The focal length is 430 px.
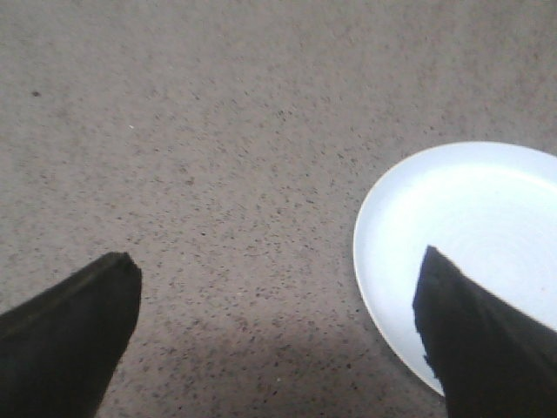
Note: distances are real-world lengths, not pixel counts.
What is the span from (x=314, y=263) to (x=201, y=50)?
26.5 cm

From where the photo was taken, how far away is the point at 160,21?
474 mm

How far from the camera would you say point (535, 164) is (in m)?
0.30

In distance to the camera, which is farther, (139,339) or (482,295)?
(139,339)

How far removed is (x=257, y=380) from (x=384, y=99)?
0.822 feet

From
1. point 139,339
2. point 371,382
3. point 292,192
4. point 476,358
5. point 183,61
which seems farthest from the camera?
point 183,61

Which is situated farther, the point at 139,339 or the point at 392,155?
the point at 392,155

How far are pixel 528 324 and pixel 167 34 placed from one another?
1.490 feet

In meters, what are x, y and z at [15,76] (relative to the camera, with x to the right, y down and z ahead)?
(-0.261, -0.112, 0.426)

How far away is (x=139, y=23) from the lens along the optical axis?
0.47m

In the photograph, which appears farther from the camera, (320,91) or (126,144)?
(320,91)

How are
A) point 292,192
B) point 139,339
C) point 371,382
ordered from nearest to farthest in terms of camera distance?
point 371,382 → point 139,339 → point 292,192

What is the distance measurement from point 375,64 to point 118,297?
1.180 feet

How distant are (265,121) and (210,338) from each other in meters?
0.19

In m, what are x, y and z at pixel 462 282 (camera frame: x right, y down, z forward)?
(0.040, 0.020, 0.093)

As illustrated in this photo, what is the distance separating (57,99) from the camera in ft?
1.31

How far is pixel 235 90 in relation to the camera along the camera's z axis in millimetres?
394

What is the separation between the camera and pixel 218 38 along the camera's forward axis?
0.45 m

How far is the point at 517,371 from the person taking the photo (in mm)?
74

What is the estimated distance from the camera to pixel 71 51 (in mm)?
447

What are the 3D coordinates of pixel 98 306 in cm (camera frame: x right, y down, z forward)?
(-3.9, 2.5, 9.2)

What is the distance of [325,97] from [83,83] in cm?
23.2

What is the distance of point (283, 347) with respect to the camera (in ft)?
0.83
